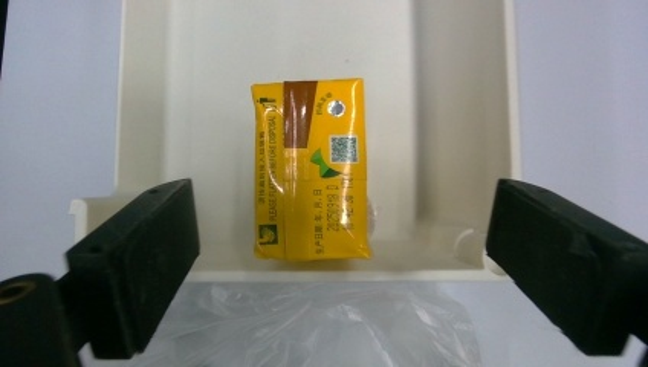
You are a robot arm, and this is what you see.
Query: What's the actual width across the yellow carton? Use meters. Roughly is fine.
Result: 0.04m
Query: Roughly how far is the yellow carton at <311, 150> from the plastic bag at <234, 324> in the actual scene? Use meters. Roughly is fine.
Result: 0.14m
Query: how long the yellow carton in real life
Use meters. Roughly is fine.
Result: 0.06m
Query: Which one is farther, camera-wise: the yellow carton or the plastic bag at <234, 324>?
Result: The plastic bag
